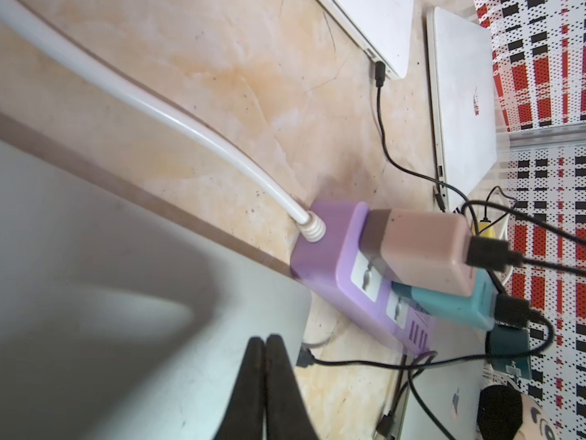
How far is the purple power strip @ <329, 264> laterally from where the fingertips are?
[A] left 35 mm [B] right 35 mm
[B] right 35 mm
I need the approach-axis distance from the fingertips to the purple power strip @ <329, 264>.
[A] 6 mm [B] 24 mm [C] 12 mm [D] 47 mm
[D] 47 mm
